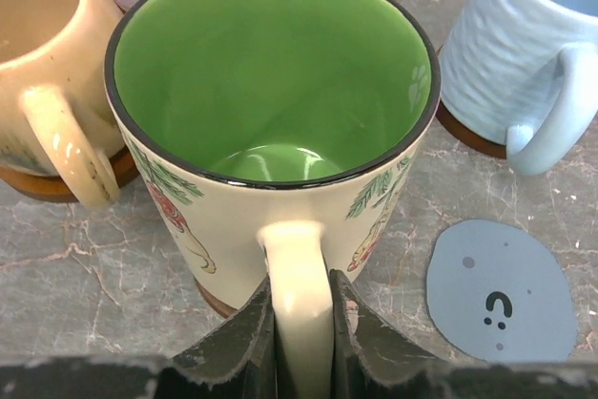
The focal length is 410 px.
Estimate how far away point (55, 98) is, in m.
0.166
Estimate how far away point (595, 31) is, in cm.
18.2
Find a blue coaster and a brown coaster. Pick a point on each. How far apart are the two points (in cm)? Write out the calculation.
Blue coaster: at (497, 285), depth ≈ 22.8 cm
Brown coaster: at (45, 188), depth ≈ 23.1 cm
Difference in the image plane ≈ 26.0 cm
Depth difference = 23.1 - 22.8 = 0.3 cm
Distance = sqrt(difference in the image plane^2 + depth difference^2) = sqrt(26.0^2 + 0.3^2) = 26.0 cm
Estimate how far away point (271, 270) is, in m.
0.110
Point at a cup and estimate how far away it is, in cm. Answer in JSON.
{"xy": [276, 94], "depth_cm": 19.7}
